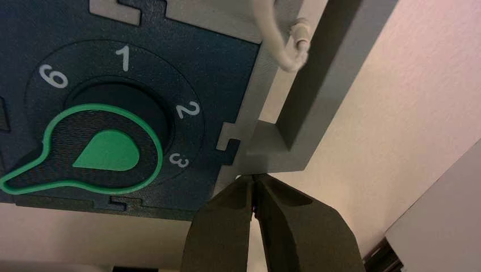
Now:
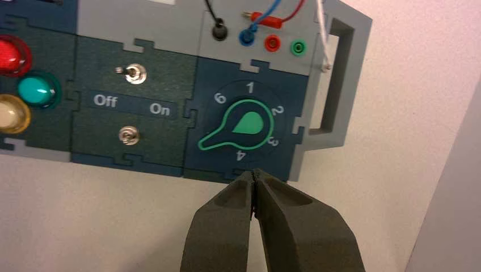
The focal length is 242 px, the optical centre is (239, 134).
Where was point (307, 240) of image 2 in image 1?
on the gripper
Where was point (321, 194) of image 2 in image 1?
[330, 154]
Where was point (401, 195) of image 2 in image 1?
[424, 160]
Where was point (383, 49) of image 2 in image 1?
out of view
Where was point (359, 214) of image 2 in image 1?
[367, 178]
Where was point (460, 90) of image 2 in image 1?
out of view
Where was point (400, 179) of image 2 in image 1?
[432, 144]
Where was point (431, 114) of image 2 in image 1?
out of view
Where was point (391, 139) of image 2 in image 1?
[448, 92]
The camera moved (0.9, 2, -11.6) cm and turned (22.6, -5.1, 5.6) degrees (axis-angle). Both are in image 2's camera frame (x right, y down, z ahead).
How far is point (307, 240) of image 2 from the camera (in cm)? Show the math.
Match in image 1: it moves with the camera, so can't triangulate
Depth by eye ≈ 7.0 cm
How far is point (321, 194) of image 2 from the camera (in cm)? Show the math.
Match in image 1: (330, 154)
Lens distortion: small
With the camera's turn undone = (330, 154) rotated by (-22.6, 5.1, -5.6) degrees = (375, 250)
Parallax in y = 250 − 194 = 56 px
Pixels from centre = 250 − 134 = 116 px
Depth = (focal length × move down − pixels from centre × move ahead) ÷ parallax = (242 × 2 − 116 × (-11.6)) ÷ 56 = (484 − (-1345.6)) ÷ 56 = 1829.6 ÷ 56 = 32.7 cm
